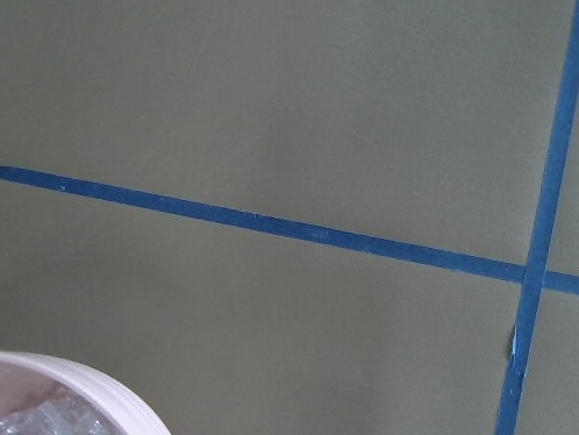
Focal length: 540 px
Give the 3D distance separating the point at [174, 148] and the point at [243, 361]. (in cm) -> approx. 14 cm
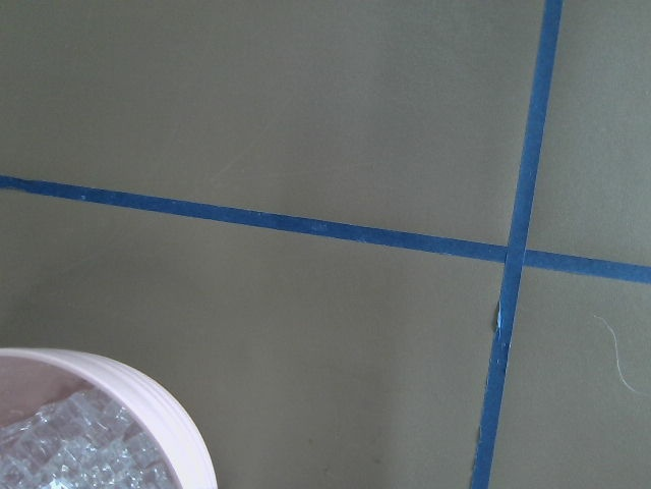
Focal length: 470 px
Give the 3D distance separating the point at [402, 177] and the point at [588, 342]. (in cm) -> approx. 15 cm
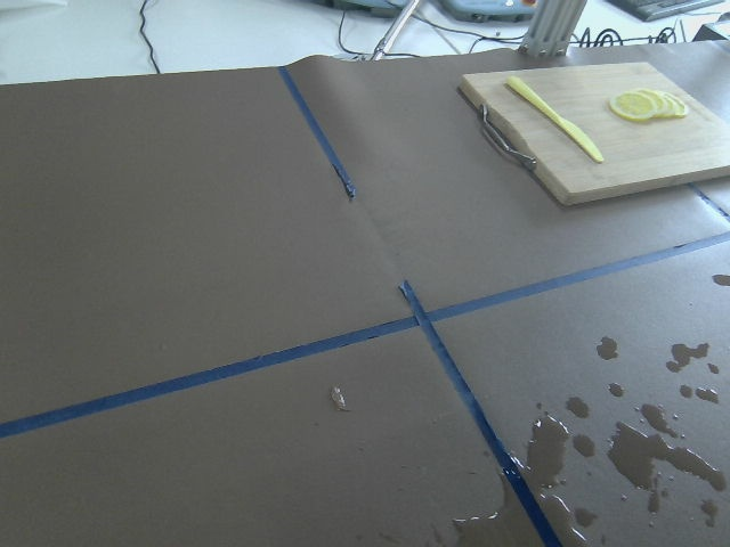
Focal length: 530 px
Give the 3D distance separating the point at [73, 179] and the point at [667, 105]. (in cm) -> approx. 71 cm
